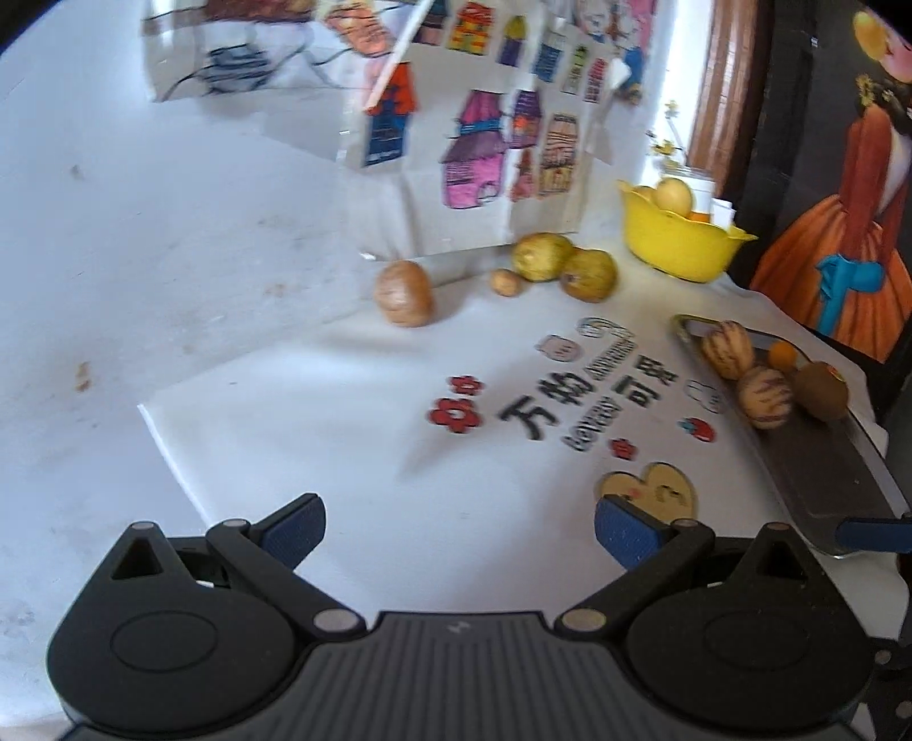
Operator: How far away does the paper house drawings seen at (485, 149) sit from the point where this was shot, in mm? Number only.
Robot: 327
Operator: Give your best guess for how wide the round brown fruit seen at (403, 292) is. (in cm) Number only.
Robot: 4.3
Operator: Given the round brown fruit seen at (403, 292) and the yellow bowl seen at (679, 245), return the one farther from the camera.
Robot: yellow bowl
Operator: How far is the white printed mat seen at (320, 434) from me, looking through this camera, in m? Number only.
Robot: 0.222
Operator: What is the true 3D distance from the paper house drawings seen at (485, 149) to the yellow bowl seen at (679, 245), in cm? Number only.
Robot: 30.6
